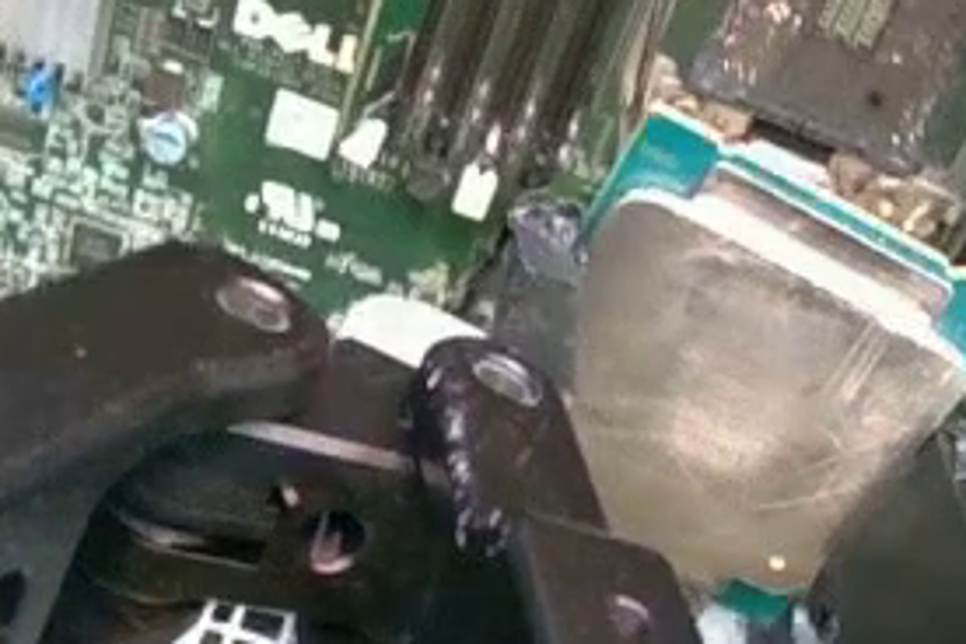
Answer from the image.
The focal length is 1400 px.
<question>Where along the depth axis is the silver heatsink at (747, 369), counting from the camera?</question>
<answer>About 0.144 m</answer>
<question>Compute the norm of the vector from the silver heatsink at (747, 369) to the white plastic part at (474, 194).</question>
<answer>About 0.146 m</answer>
